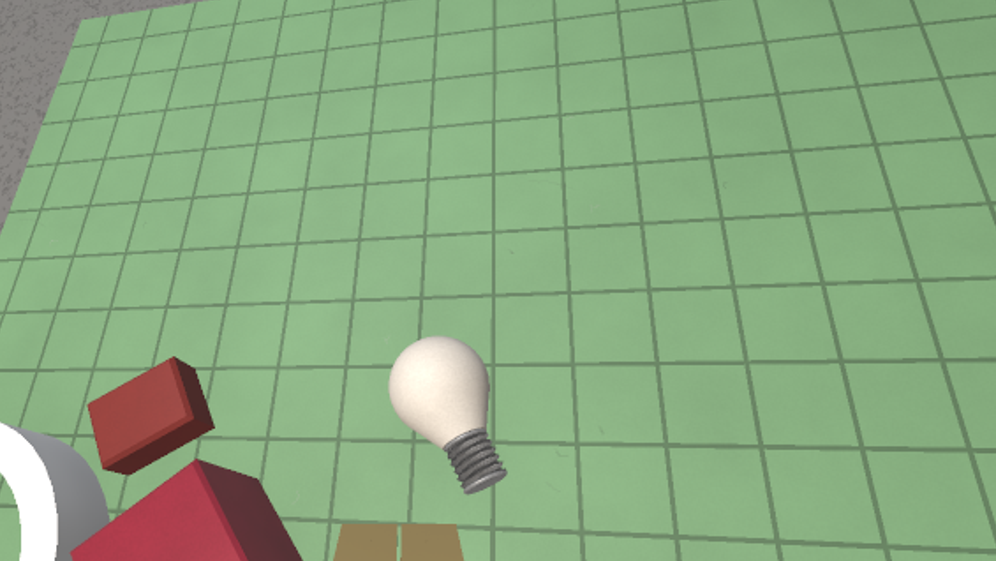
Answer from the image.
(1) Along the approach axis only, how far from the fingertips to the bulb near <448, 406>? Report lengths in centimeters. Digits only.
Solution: 4.8
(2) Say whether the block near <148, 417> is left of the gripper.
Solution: yes
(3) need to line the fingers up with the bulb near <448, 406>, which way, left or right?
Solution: right
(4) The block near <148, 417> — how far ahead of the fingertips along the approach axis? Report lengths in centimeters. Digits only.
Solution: 7.8
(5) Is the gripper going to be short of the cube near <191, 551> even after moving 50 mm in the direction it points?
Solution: no
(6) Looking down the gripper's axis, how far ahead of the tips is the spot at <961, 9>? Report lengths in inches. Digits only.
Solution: 4.0
